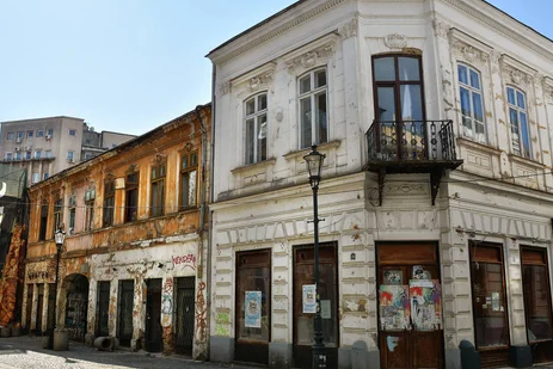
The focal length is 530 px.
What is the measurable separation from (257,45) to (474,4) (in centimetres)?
596

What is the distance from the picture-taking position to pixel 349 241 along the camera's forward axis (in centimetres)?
1215

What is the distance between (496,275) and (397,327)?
10.3 ft

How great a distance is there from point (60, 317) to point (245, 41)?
15.6 m

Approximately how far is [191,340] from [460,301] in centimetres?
846

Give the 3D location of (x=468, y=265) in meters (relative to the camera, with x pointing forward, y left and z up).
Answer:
(12.12, -4.29, -1.82)

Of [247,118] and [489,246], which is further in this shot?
[247,118]

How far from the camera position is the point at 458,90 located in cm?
1315

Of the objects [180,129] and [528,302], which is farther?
[180,129]

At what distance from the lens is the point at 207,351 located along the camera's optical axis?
1537 centimetres

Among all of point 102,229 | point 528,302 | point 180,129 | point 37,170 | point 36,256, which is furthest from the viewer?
point 37,170

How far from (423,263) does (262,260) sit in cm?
441

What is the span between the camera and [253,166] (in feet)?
49.2

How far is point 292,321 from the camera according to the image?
1319 centimetres

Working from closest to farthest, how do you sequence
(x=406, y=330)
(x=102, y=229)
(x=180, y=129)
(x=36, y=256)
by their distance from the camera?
1. (x=406, y=330)
2. (x=180, y=129)
3. (x=102, y=229)
4. (x=36, y=256)

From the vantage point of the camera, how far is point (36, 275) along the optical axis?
26955mm

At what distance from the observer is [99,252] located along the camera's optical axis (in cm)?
2175

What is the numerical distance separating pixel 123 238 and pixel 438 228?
1280cm

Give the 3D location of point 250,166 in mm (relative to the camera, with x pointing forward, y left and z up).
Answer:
(15073, 750, 506)

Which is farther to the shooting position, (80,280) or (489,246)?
(80,280)

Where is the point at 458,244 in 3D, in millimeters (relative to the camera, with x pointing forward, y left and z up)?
(11975, -4007, -1323)

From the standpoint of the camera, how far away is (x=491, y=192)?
13.3 m

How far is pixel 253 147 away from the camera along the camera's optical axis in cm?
1547
